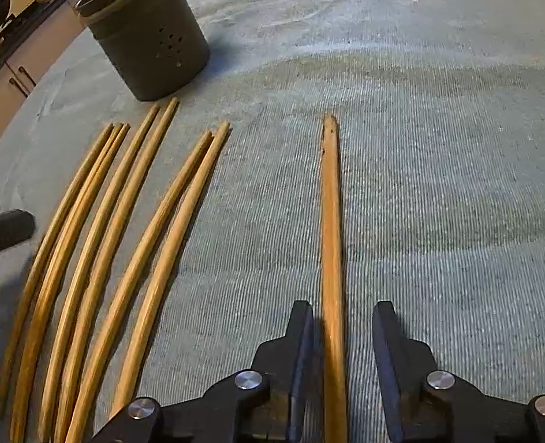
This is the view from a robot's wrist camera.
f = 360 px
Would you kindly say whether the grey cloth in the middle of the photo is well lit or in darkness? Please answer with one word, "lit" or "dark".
Lit
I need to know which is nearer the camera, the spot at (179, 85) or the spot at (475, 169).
spot at (475, 169)
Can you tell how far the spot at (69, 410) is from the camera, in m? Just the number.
0.149
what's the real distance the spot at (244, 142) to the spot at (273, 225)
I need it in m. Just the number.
0.061
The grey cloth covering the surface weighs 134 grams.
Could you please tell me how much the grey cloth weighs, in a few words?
134 grams
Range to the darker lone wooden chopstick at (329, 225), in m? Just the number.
0.148
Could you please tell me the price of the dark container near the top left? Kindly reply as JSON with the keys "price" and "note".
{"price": null, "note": "The price can't be told from the photo."}
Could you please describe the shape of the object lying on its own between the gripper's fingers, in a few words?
Long, thin and straight
